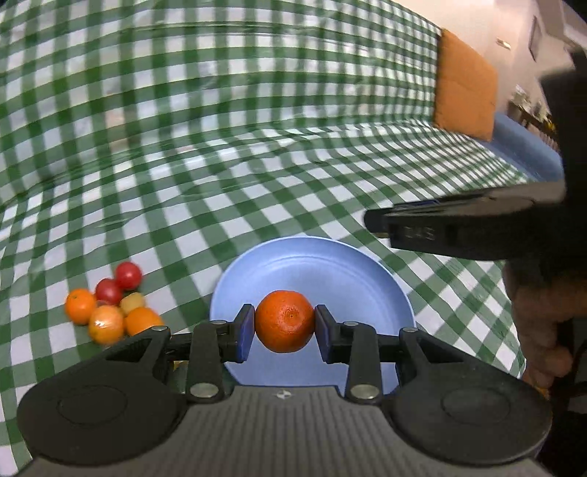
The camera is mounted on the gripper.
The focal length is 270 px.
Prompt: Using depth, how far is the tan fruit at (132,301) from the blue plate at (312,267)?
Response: 0.202 m

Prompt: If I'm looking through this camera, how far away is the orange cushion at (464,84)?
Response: 0.797 m

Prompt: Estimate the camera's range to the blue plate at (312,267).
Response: 0.316 m

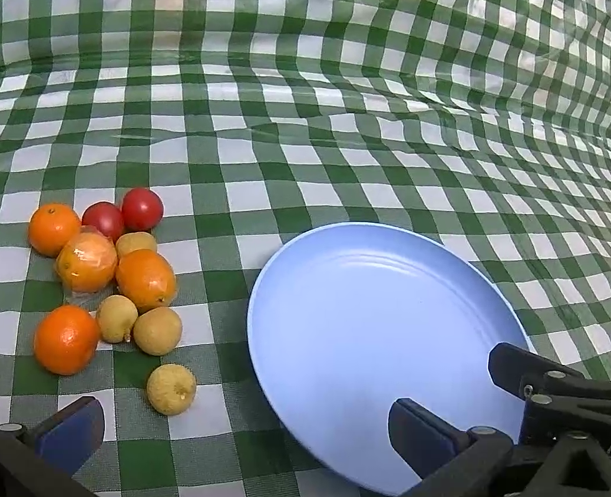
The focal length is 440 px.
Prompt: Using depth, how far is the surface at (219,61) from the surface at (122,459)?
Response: 0.478 m

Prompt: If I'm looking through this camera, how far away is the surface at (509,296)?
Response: 0.362 m

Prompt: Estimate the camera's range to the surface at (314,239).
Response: 0.307 m

